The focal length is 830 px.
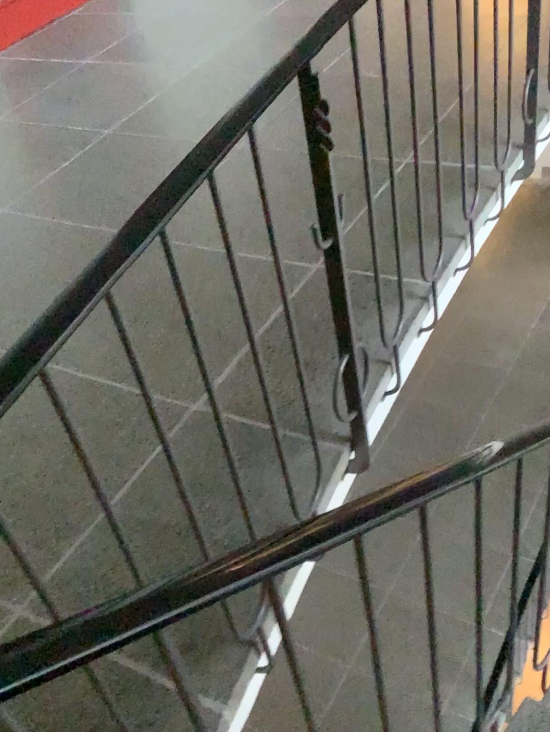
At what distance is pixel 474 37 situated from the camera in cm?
280

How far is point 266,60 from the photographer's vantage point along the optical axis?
3982 mm

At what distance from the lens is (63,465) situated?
6.54ft

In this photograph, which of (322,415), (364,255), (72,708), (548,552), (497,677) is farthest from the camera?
(364,255)

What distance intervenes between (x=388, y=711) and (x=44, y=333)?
0.90 m

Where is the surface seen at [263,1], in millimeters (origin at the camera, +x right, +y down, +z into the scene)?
(-66, -2013, 4657)

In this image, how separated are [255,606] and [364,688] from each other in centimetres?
27

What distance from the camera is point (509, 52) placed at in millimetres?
2831

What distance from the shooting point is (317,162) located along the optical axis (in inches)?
61.8

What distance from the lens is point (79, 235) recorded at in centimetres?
299

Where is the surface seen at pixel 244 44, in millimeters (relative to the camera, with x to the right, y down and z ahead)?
(-158, -1606, 4202)

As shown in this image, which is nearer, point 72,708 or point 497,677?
point 72,708

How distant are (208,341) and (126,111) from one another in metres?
1.96

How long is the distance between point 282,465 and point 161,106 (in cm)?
240

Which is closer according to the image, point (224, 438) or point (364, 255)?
point (224, 438)

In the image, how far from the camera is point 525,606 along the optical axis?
1.78m

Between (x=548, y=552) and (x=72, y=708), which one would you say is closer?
(x=72, y=708)

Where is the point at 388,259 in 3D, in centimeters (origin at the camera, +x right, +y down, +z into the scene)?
(34, -32, 252)

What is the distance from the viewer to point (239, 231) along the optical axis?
2410 mm

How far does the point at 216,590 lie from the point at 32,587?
1.06 m

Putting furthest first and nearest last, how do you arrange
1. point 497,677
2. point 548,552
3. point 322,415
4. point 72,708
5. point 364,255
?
point 364,255, point 322,415, point 548,552, point 497,677, point 72,708

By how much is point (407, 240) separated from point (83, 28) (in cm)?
322

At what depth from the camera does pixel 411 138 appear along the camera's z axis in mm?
2325
